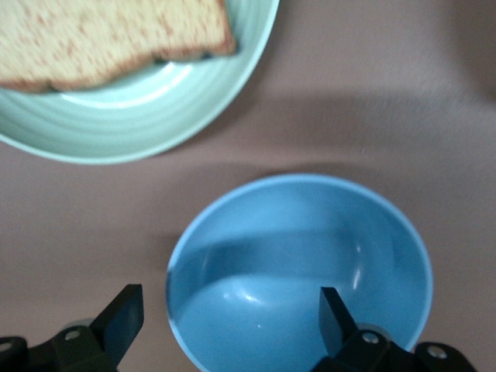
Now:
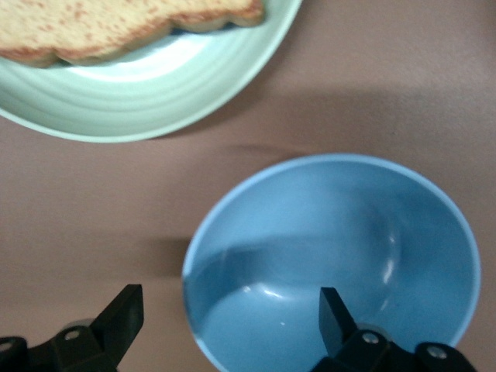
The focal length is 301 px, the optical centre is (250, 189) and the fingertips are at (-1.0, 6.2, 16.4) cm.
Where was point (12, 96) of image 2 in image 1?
[11, 122]
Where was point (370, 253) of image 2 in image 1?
[340, 260]
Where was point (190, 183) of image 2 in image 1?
[175, 197]
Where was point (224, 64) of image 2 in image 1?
[204, 90]
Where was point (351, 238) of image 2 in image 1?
[322, 247]
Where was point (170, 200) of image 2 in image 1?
[157, 213]
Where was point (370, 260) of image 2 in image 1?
[340, 266]
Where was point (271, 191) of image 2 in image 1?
[249, 204]
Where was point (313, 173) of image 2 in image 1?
[286, 187]
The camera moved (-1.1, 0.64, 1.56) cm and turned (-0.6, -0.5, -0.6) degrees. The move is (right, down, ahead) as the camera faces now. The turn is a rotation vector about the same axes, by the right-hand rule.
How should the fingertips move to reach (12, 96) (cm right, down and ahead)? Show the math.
In image 1: (11, 122)
Lens distortion: small
With the camera's turn undone = (11, 122) rotated by (0.6, 0.5, 0.6) degrees = (15, 117)
Disparity in y = 117 - 96 = 21 px
Pixels from centre = 117 - 189 = -72 px
Depth = (focal length * move down - pixels from centre * move ahead) / disparity = (301 * 0.64 - (-72) * 1.56) / 21 = (192.64 - (-112.32)) / 21 = 304.96 / 21 = 14.5 cm
Right of the camera = (x - centre x) * depth / focal length = (12 - 250) * 14.5 / 301 = -11.5 cm
Down from the camera = (y - centre y) * depth / focal length = (96 - 189) * 14.5 / 301 = -4.5 cm
Offset = (right, down, depth) - fingertips = (-11.5, -4.5, 14.5) - (-1.0, 6.2, 16.4) = (-10.5, -10.7, -1.9) cm
If I closed now, would that point be between the fingertips? no
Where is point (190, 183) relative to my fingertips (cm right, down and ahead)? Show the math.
In image 1: (175, 197)
Lens distortion: small
With the camera's turn undone = (175, 197) rotated by (0.6, 0.5, 0.6) degrees = (178, 193)
Disparity in x = 178 - 190 = -12 px
Pixels from centre = 178 - 250 = -72 px
Depth = (focal length * move right - pixels from centre * move ahead) / disparity = (301 * (-1.1) - (-72) * 1.56) / (-12) = (-331.1 - (-112.32)) / (-12) = -218.78 / (-12) = 18.2 cm
Right of the camera = (x - centre x) * depth / focal length = (190 - 250) * 18.2 / 301 = -3.6 cm
Down from the camera = (y - centre y) * depth / focal length = (183 - 189) * 18.2 / 301 = -0.4 cm
Offset = (right, down, depth) - fingertips = (-3.6, -0.4, 18.2) - (-1.0, 6.2, 16.4) = (-2.6, -6.6, 1.8) cm
If I closed now, would that point be between the fingertips? no
